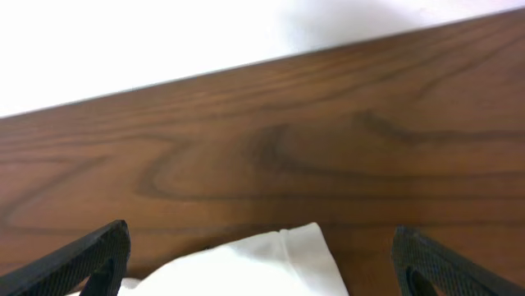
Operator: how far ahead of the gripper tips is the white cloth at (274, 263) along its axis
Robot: 38 millimeters.
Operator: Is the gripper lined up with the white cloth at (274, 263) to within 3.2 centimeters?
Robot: No.
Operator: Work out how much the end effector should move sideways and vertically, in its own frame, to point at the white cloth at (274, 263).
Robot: 8 millimeters right and 51 millimeters down.
